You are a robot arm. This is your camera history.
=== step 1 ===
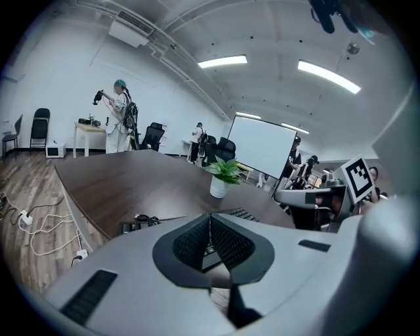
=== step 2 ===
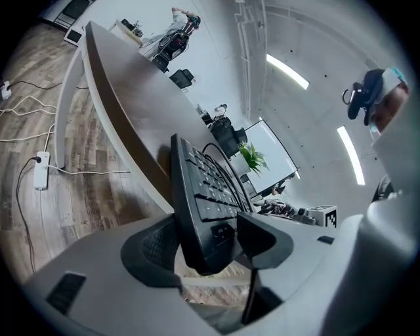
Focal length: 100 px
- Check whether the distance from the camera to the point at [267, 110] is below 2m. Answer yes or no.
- No
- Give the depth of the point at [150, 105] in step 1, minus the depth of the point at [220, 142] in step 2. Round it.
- 1.2m
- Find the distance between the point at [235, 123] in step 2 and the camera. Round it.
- 6.0m
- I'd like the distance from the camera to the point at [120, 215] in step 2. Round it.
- 0.6m
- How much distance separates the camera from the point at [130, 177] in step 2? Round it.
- 0.8m
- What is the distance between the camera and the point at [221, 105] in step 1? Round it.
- 4.6m
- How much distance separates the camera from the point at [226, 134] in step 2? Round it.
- 1.2m
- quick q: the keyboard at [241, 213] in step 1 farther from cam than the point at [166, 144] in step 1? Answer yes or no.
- No
